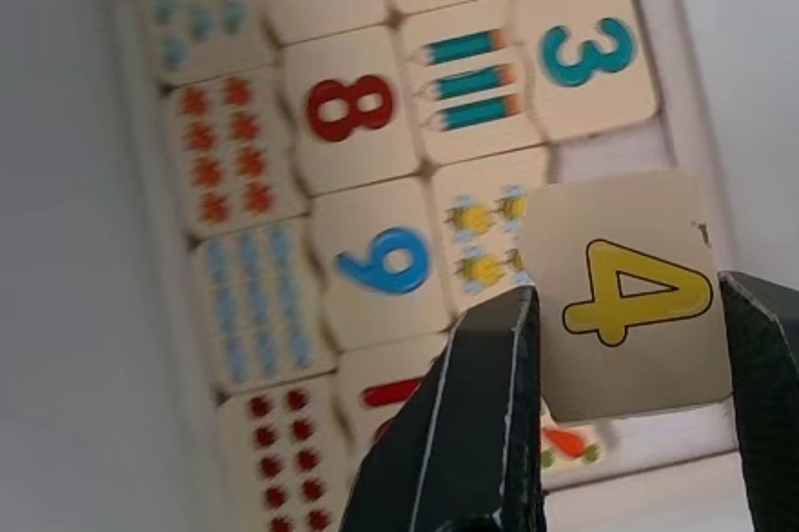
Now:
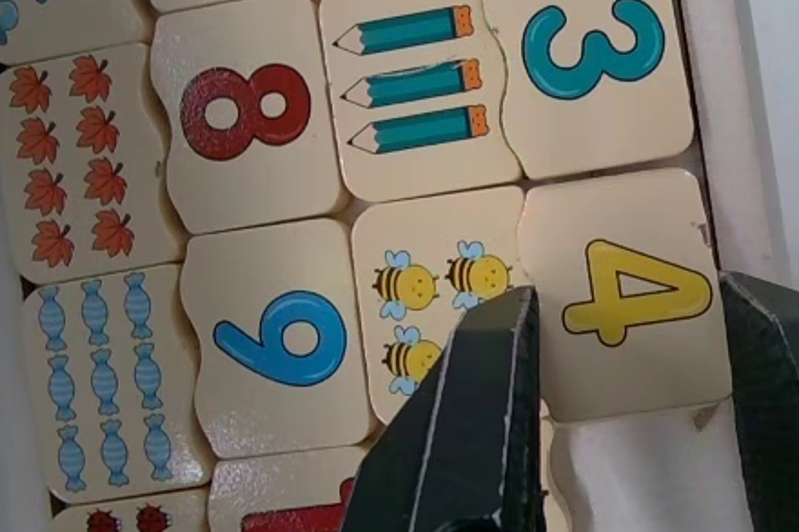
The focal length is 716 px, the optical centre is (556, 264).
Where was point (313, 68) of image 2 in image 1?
[395, 76]
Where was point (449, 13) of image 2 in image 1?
[487, 34]
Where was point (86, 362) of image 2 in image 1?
[242, 290]
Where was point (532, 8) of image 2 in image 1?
[545, 28]
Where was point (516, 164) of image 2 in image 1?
[540, 132]
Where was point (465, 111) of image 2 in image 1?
[503, 99]
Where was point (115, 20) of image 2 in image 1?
[253, 51]
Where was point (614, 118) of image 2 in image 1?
[604, 98]
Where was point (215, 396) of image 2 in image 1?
[338, 307]
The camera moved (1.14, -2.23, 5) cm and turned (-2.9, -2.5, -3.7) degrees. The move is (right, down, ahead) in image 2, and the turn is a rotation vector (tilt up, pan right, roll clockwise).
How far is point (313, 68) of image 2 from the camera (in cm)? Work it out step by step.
Same point in image 1: (395, 76)
Lens distortion: small
Corrected for the turn = (395, 76) rotated by (2.9, 2.5, 3.7) degrees = (439, 29)
Shift in x = 439 - 313 = 126 px
Pixels from centre = 439 - 556 = -117 px
Depth = (focal length × move right - pixels from centre × move ahead) / shift = (716 × 1.14 - (-117) × 5) / 126 = (816.24 - (-585)) / 126 = 1401.24 / 126 = 11.1 cm
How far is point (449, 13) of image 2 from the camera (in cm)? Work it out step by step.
Same point in image 1: (487, 34)
Lens distortion: small
Corrected for the turn = (487, 34) rotated by (2.9, 2.5, 3.7) degrees = (534, -9)
Shift in x = 534 - 449 = 85 px
Pixels from centre = 534 - 556 = -22 px
Depth = (focal length × move right - pixels from centre × move ahead) / shift = (716 × 1.14 - (-22) × 5) / 85 = (816.24 - (-110)) / 85 = 926.24 / 85 = 10.9 cm
